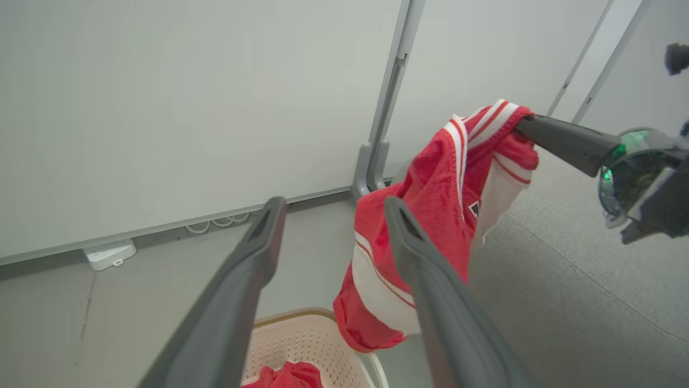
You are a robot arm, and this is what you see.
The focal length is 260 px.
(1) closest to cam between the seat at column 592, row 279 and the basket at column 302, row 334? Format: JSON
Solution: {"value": "seat"}
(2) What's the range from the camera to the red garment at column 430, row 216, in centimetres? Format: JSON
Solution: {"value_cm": 18}
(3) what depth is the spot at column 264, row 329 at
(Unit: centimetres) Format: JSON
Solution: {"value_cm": 41}
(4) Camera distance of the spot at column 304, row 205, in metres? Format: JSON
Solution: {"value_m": 0.90}
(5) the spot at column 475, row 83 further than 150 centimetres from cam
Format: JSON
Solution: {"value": false}
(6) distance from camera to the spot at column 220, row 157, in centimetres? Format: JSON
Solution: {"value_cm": 61}
